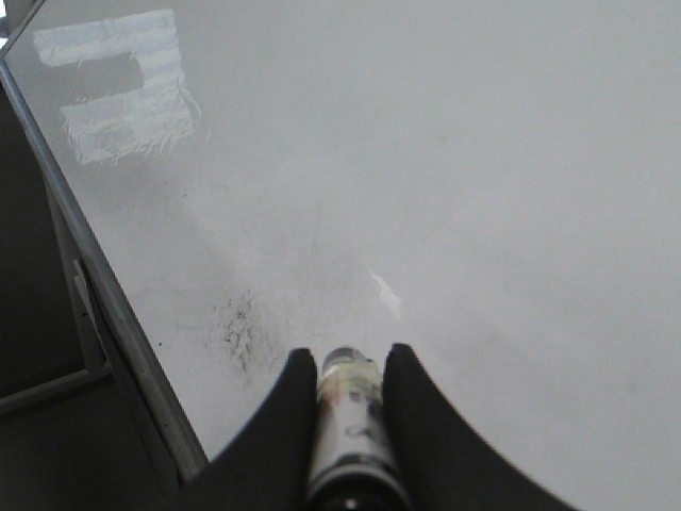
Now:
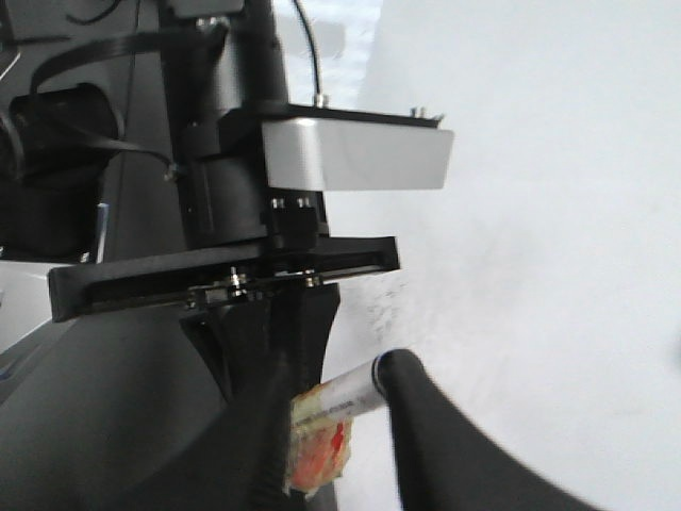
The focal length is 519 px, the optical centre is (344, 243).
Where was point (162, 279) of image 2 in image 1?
moved
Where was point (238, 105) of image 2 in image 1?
out of view
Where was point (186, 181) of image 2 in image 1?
moved
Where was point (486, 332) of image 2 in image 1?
[340, 317]
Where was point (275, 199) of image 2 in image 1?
out of view
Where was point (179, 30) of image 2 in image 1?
moved
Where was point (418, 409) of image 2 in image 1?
on the gripper
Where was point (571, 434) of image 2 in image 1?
hidden
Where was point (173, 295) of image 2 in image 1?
moved
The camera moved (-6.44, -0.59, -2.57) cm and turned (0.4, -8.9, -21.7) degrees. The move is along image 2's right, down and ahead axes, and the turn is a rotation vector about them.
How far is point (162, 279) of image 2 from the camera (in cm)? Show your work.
In image 1: it moved, so can't triangulate
Depth ≈ 20.8 cm
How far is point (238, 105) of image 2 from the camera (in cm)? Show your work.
In image 1: out of view, so can't triangulate
Depth ≈ 22.0 cm
